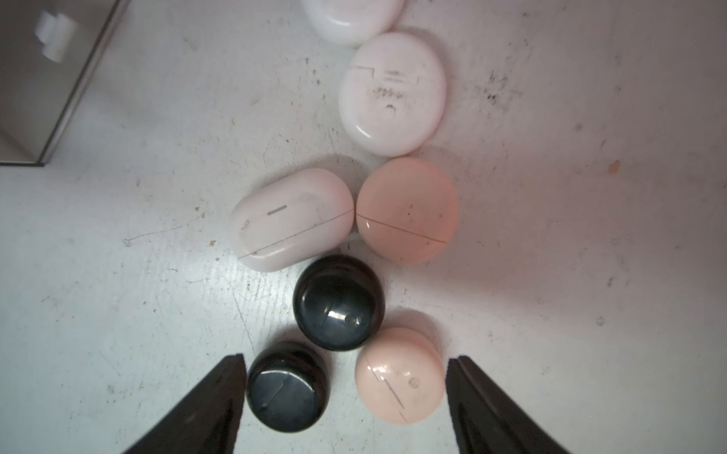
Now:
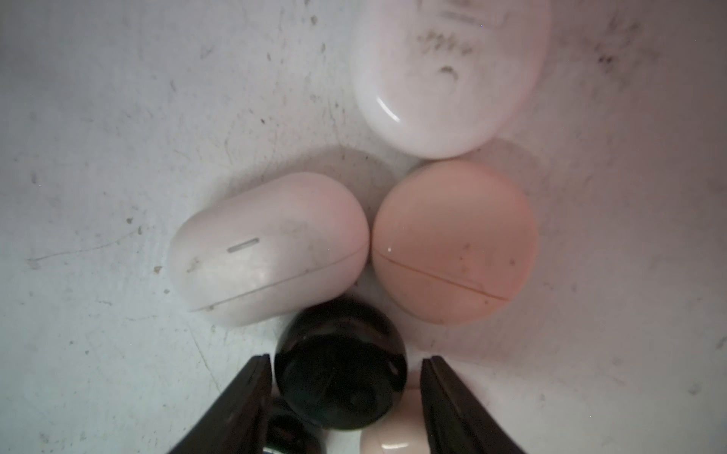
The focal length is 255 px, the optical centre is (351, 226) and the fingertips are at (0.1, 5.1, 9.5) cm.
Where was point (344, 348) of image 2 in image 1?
[340, 282]
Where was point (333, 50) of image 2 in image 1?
[330, 98]
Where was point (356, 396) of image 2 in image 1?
[349, 317]
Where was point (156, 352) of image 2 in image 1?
[205, 307]
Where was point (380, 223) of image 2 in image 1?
[360, 198]
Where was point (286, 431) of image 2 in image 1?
[301, 359]
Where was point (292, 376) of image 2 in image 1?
[304, 305]
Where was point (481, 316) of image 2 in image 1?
[427, 255]
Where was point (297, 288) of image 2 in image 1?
[309, 237]
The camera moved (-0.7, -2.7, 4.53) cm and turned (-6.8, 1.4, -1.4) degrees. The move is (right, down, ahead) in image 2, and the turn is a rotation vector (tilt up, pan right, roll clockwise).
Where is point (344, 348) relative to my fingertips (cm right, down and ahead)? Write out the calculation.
Same point in image 1: (340, 282)
Lens distortion: small
With the camera's turn undone = (340, 282) rotated by (6.8, -1.4, 1.4) degrees = (333, 251)
Shift in y = 251 - 348 = -97 px
Pixels from centre = 251 - 226 = 25 px
Depth = (focal length · move down - pixels from centre · move ahead) / shift = (255 · (-2.7) - 25 · 4.53) / (-97) = (-688.5 - 113.25) / (-97) = -801.75 / (-97) = 8.3 cm
Right of the camera ≈ -0.2 cm
Down from the camera ≈ 3.7 cm
From the fingertips = (right, down, depth) - fingertips = (-0.2, 3.7, 8.3) - (0.1, 5.1, 9.5) = (-0.3, -1.4, -1.2) cm
Between the fingers? maybe
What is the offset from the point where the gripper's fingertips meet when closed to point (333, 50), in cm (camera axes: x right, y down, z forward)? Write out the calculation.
Same point in image 1: (330, 98)
Lens distortion: small
With the camera's turn undone = (330, 98) rotated by (6.8, -1.4, 1.4) degrees = (326, 57)
Shift in x = 326 - 333 = -7 px, too small to triangulate
Depth ≈ 7.7 cm
Right of the camera ≈ -0.5 cm
Down from the camera ≈ -5.0 cm
From the fingertips = (right, down, depth) - fingertips = (-0.5, -5.0, 7.7) - (0.1, 5.1, 9.5) = (-0.6, -10.1, -1.8) cm
Between the fingers? no
